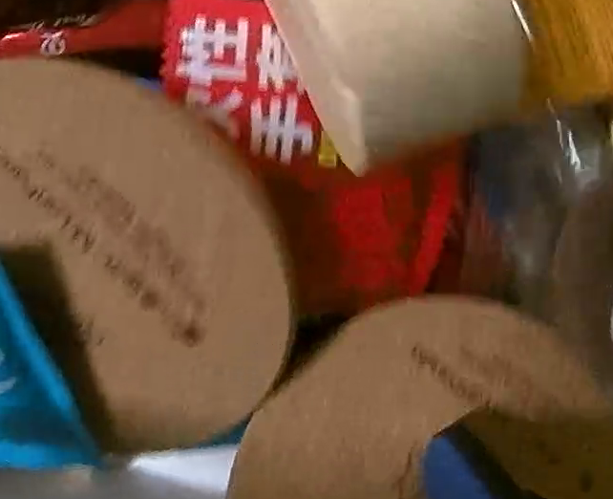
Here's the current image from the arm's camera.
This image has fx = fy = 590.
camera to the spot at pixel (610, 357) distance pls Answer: 123 mm
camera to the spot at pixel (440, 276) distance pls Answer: 131 mm
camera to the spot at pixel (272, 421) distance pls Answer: 122 mm
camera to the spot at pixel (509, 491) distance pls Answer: 88 mm
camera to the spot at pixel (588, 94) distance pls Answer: 113 mm
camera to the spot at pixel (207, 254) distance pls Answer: 108 mm
